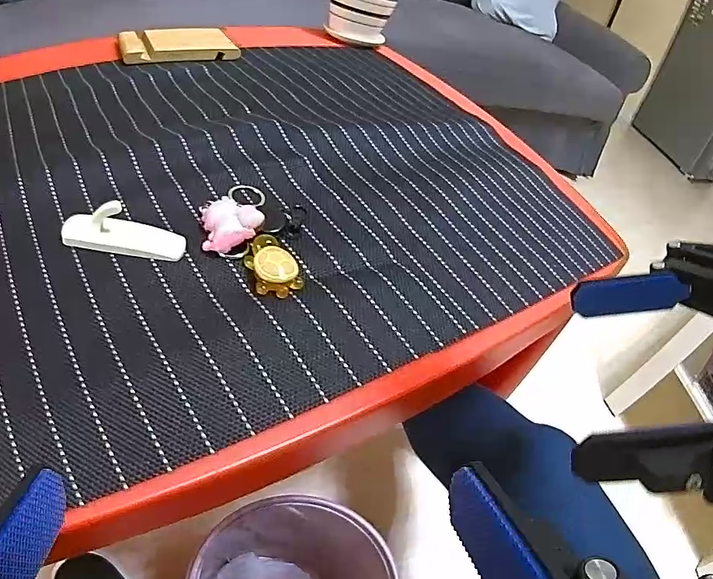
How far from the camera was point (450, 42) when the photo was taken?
0.999 m

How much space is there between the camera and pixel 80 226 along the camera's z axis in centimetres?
24.0

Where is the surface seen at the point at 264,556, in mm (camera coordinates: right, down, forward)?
(-104, 335, 525)

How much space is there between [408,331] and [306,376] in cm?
6.9

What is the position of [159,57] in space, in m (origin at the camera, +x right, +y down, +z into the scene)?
(-0.191, -0.250, 0.429)

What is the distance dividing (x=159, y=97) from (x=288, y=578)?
56.4 cm

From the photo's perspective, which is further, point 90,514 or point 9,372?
point 9,372

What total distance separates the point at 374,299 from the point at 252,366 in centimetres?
8.6

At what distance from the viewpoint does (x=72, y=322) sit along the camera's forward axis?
20.6cm

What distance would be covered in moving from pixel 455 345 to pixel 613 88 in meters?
1.699

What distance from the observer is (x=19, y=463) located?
5.92 inches

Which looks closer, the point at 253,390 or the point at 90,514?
the point at 90,514

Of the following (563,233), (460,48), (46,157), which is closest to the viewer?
(46,157)

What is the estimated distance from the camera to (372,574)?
43.6 centimetres

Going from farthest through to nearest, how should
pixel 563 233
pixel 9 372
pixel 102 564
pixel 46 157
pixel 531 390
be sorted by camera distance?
pixel 531 390, pixel 102 564, pixel 563 233, pixel 46 157, pixel 9 372

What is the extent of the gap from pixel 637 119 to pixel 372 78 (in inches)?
128.28

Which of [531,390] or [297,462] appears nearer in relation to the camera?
[297,462]

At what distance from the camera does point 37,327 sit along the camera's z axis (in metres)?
0.197

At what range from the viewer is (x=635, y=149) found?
2535 mm

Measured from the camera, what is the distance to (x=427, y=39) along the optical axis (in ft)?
3.140

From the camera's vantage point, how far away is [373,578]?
0.433m

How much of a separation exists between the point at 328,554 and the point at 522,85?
1.234m

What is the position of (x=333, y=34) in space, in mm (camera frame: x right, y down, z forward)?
(-15, -357, 603)
